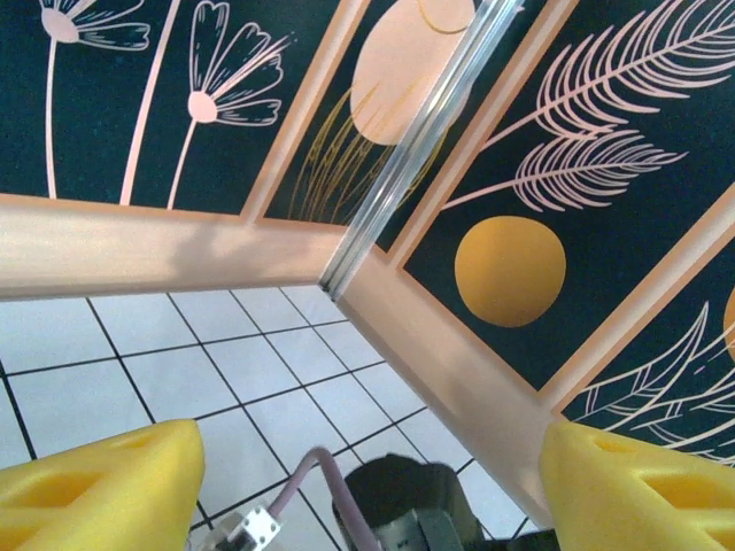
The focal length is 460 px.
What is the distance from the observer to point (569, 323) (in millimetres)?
665

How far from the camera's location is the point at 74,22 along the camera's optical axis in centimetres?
37.8

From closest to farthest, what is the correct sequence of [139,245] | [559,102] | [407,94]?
[139,245]
[559,102]
[407,94]

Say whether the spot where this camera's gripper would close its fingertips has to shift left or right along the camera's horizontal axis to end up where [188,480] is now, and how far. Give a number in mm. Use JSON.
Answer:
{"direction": "left", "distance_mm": 36}

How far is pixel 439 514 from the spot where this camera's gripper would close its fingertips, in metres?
0.162

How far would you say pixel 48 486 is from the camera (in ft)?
0.231

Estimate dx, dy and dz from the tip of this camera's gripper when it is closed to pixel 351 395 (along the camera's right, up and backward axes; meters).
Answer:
(-0.020, -0.130, -0.541)

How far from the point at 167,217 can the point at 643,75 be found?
0.648 meters

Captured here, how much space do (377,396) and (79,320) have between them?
1.287 ft

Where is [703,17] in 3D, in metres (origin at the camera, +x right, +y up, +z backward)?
(0.419, 0.322, -0.559)

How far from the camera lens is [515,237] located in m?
0.709

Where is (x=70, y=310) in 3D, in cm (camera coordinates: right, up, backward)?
(-32.6, -3.6, -49.8)

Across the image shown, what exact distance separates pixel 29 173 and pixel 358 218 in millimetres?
518

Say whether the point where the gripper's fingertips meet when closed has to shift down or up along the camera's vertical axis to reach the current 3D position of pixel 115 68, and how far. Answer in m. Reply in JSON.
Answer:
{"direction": "up", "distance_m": 0.230}

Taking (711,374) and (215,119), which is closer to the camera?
(215,119)

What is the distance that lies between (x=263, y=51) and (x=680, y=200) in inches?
21.57

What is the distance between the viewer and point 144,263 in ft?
1.917

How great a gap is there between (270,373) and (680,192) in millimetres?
577

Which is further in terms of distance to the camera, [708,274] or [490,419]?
[490,419]

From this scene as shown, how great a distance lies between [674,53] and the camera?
1.891ft

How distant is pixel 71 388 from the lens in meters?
0.426

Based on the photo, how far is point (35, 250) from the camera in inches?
18.82

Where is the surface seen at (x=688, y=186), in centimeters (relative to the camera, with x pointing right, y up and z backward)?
(41.2, 11.7, -57.3)

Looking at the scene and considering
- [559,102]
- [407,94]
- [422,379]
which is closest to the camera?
[559,102]

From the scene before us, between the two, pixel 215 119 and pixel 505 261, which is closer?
pixel 215 119

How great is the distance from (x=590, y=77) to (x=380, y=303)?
495 mm

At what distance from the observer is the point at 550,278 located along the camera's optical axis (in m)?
0.679
